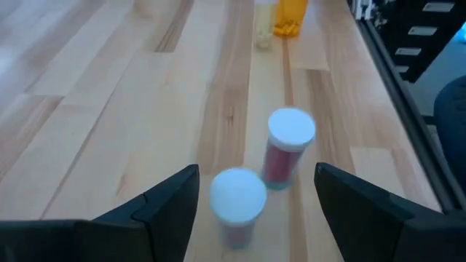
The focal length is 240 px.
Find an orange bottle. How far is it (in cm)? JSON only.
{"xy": [290, 12], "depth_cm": 27.4}
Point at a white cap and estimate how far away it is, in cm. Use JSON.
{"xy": [238, 190], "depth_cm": 10.5}
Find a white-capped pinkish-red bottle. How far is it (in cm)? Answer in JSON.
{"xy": [292, 124], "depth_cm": 13.0}
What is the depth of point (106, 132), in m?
0.201
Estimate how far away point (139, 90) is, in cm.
23.3
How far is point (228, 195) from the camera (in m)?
0.103
